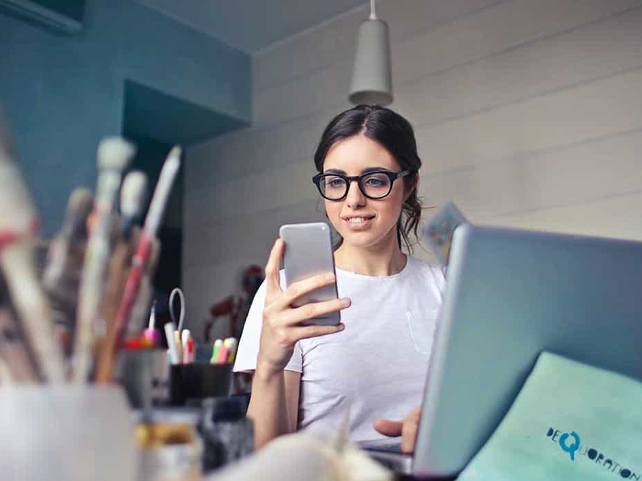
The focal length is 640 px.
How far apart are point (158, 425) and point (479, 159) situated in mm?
2659

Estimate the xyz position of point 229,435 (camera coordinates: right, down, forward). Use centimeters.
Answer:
(-7, 16, 53)

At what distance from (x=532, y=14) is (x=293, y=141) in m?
1.50

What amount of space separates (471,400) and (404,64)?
2.88 meters

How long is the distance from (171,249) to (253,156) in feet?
2.75

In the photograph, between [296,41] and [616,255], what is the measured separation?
338 cm

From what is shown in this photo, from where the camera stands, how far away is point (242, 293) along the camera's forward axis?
148 inches

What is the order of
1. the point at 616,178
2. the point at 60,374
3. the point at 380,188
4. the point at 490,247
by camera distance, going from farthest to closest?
the point at 616,178 > the point at 380,188 > the point at 490,247 > the point at 60,374

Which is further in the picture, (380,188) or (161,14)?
(161,14)

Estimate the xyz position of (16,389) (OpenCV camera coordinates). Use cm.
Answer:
(-19, 9, 41)

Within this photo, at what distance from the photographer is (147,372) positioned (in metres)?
0.54

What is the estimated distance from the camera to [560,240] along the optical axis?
692mm

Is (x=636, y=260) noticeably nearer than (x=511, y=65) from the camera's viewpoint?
Yes

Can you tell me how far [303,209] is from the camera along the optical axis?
11.9 ft

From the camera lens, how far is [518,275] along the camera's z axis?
66 cm

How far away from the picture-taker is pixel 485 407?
68cm

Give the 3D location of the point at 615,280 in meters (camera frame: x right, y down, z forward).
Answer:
(0.34, 0.05, 0.74)

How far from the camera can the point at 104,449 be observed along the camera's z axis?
415mm

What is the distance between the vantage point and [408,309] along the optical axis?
1490 mm

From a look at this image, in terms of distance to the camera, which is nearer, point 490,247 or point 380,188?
point 490,247

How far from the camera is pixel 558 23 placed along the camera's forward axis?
9.05 feet

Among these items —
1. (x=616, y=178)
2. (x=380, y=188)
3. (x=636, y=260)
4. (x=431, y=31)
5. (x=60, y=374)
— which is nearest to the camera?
(x=60, y=374)

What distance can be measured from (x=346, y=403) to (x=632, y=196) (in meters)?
1.67
